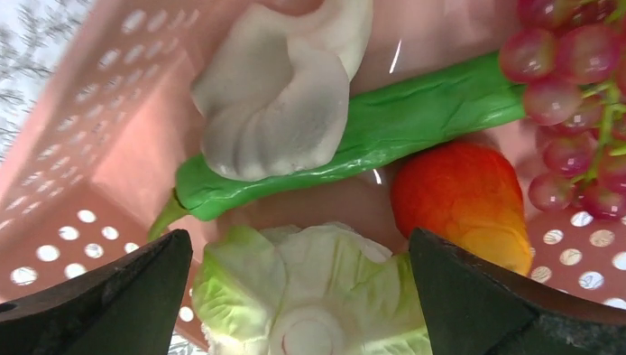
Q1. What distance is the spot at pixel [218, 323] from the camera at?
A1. I'd say 0.174 m.

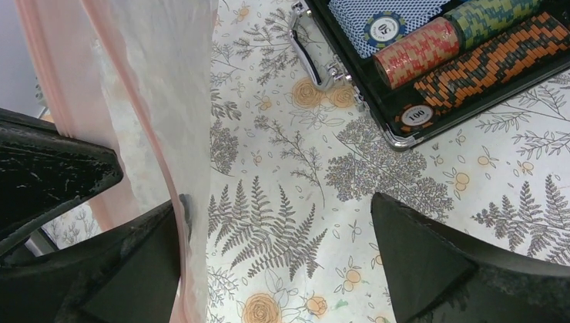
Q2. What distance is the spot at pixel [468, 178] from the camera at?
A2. I'd say 0.296 m.

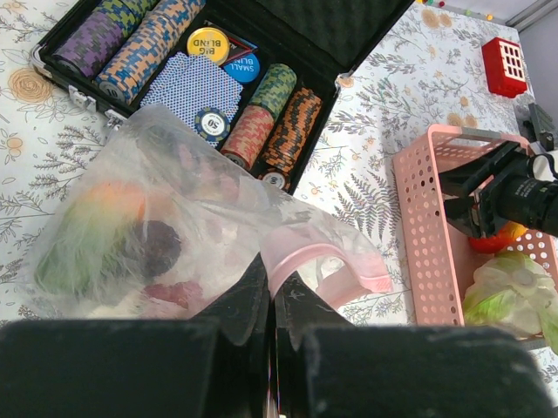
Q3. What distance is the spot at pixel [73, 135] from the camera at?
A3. I'd say 0.389 m.

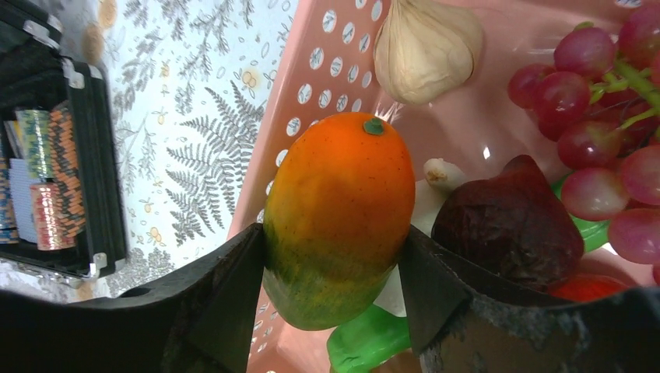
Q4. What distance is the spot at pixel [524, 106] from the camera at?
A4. I'd say 0.137 m.

